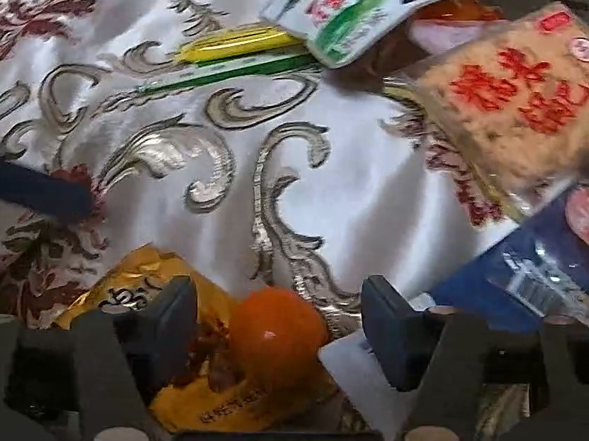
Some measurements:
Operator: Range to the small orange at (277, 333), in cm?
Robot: The distance from the camera to the small orange at (277, 333) is 15.7 cm.
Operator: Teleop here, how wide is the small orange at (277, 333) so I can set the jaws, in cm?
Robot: The breadth of the small orange at (277, 333) is about 3.2 cm.
